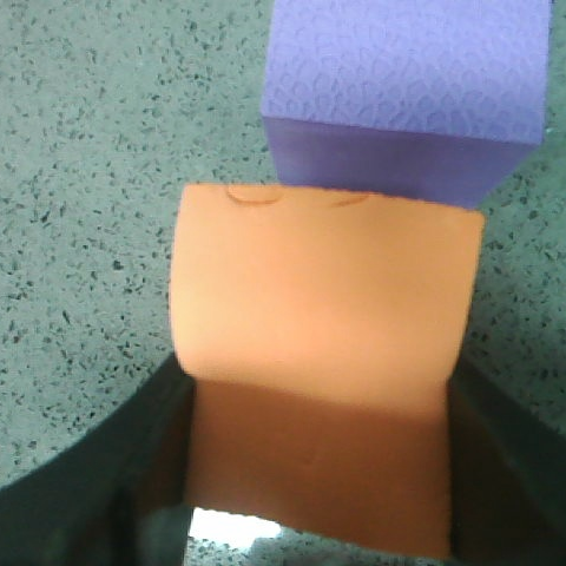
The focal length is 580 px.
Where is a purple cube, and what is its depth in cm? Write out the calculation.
Location: (413, 99)
Edges: (262, 103), (544, 103)
Size in pixels = 544 - 262 = 282 px
Physical size ≈ 6.0 cm
Depth = focal length * physical size / size in pixels = 580 * 6.0 / 282 = 12.3 cm
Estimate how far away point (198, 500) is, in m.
0.10
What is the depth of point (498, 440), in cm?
8.2
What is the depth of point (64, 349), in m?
0.18
